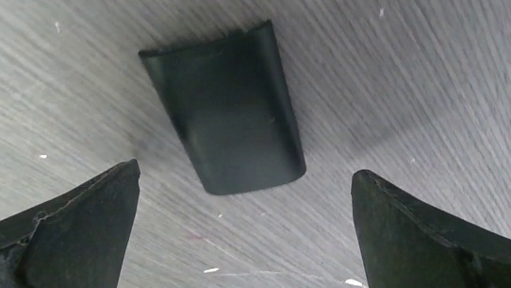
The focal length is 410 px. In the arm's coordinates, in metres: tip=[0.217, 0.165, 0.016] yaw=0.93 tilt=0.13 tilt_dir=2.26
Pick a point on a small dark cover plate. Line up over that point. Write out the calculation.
Small dark cover plate: at (220, 77)
Spot straight below the gripper: (242, 172)
Error right in the image ≈ -0.006 m
Error up in the image ≈ 0.042 m
Image right, in the arm's axes = (cos(yaw), sin(yaw)) = (cos(0.93), sin(0.93)) = (0.598, 0.802)
Image up, in the arm's axes = (-sin(yaw), cos(yaw)) = (-0.802, 0.598)
Move = error right × image right + error up × image up = -0.006 × (0.598, 0.802) + 0.042 × (-0.802, 0.598) = (-0.037, 0.020) m
New position = tip + move = (0.217, 0.165) + (-0.037, 0.020) = (0.180, 0.185) m
Distance to move = √((-0.037)² + 0.020²) = 0.042 m
Lined up before moving (within 0.02 m)? 0.042 ≥ 0.02, so no
